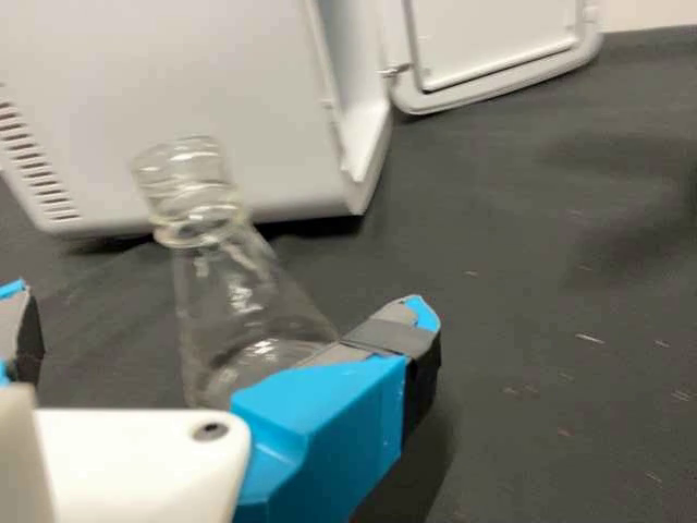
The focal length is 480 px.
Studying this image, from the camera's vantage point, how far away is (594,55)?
0.634m

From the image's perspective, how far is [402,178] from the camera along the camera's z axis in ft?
1.470

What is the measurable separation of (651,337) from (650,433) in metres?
0.058

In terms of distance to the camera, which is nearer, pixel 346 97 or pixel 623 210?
pixel 623 210

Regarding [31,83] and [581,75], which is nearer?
[31,83]

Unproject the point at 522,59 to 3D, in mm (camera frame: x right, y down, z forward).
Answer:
(208, -239, 575)

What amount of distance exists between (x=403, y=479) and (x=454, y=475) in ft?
0.069

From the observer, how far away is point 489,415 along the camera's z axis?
0.718 ft

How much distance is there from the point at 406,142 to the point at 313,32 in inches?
9.42

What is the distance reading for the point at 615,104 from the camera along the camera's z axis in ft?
1.614

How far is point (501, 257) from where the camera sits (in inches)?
12.40

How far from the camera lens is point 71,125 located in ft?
1.211

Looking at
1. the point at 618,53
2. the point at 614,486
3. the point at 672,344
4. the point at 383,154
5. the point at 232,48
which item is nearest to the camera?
the point at 614,486

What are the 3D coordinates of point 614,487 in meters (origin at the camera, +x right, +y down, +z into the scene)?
(0.100, 0.083, 0.182)

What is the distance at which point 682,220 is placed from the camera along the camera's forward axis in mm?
309

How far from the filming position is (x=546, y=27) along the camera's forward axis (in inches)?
22.47

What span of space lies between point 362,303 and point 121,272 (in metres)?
0.223
